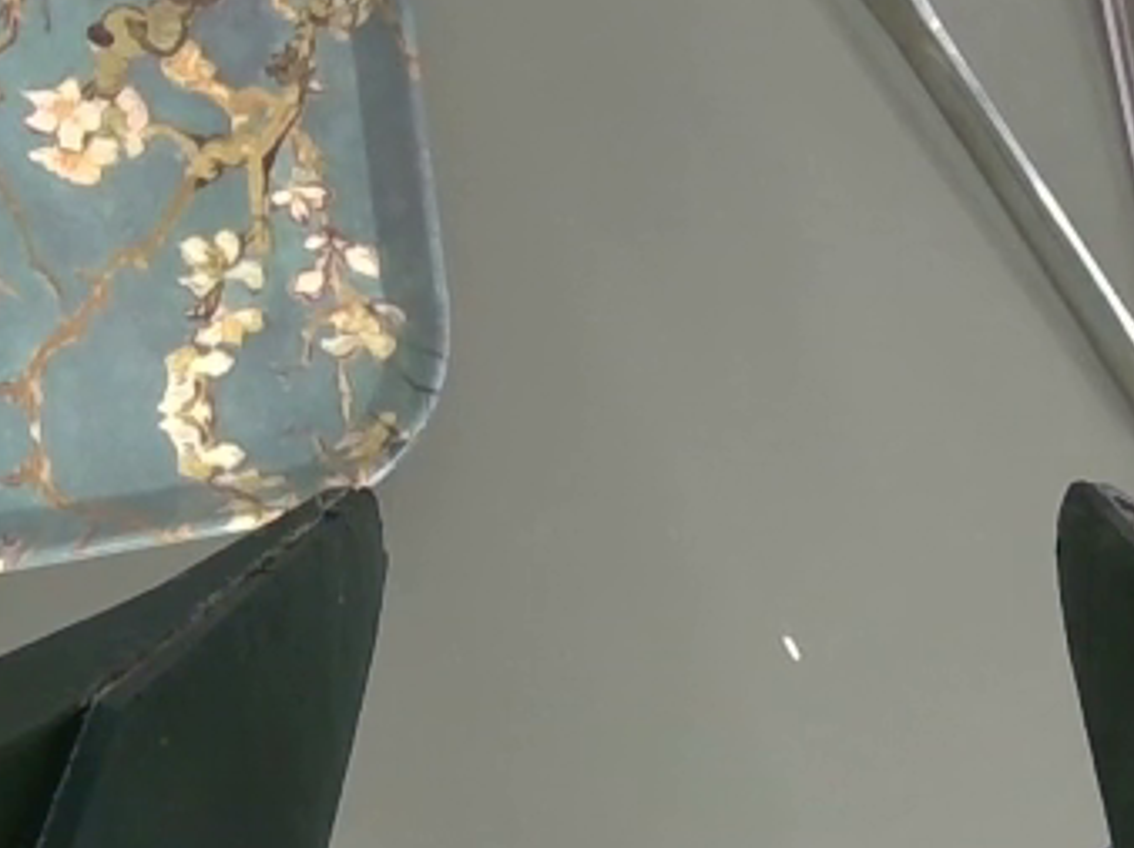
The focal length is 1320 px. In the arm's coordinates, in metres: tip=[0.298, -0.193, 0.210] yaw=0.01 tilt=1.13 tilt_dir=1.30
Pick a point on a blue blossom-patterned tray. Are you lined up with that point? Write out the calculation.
Blue blossom-patterned tray: at (31, 232)
Going straight down, the gripper lands at: (319, 555)
Gap right in the picture ≈ -0.068 m
Gap up in the picture ≈ 0.070 m
Picture right, in the arm's axes = (cos(yaw), sin(yaw)) = (cos(0.01), sin(0.01)) = (1.000, 0.010)
Picture up, in the arm's axes = (-sin(yaw), cos(yaw)) = (-0.010, 1.000)
Move = gap right × picture right + gap up × picture up = -0.068 × (1.000, 0.010) + 0.070 × (-0.010, 1.000) = (-0.069, 0.069) m
Target = tip + move = (0.298, -0.193) + (-0.069, 0.069) = (0.229, -0.124) m
Distance to move = √((-0.069)² + 0.069²) = 0.098 m
Lined up (within 0.02 m)? 0.098 ≥ 0.02, so no
